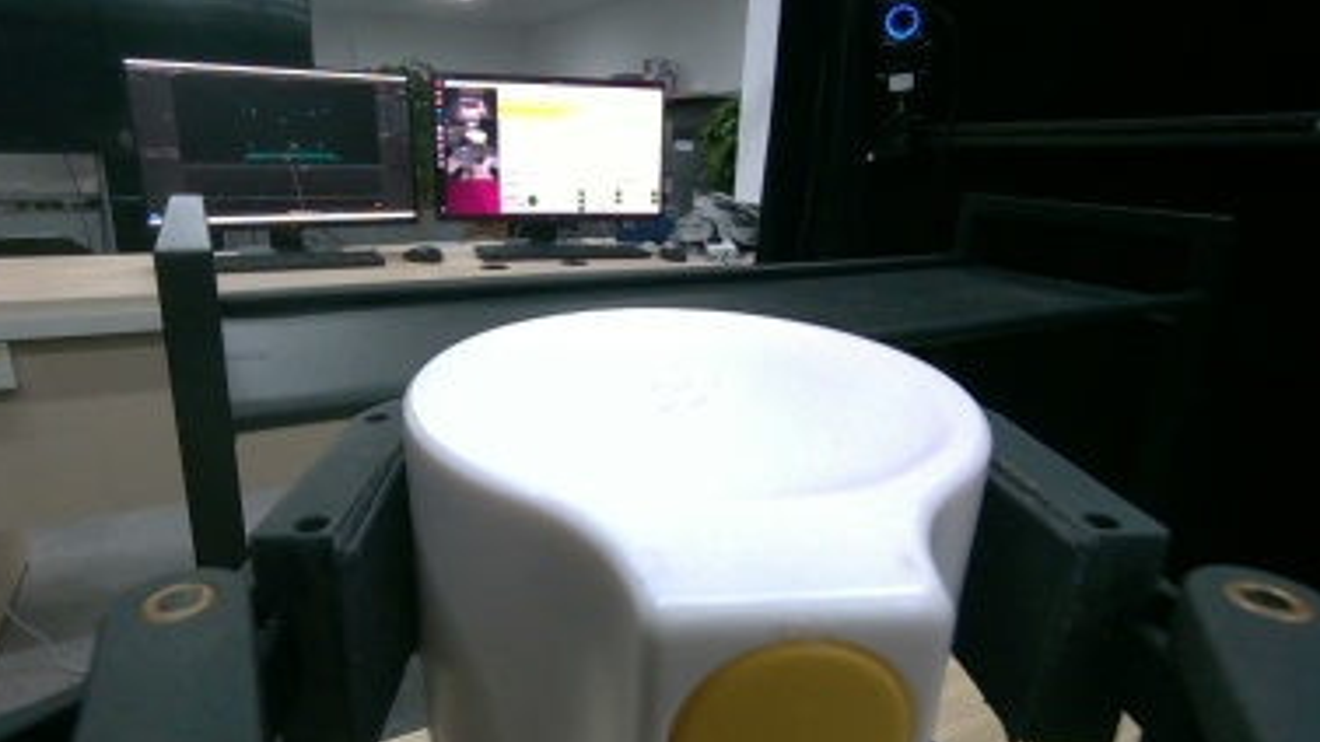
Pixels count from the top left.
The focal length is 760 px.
Euclidean the monitors at column 393, row 141–the foreground lid at column 691, row 477 ... 77.9in
the monitors at column 393, row 141 real width ... 13.7in
farther from camera (the monitors at column 393, row 141 vs the foreground lid at column 691, row 477) ... The monitors
the monitors at column 393, row 141 estimated length ... 23.0in
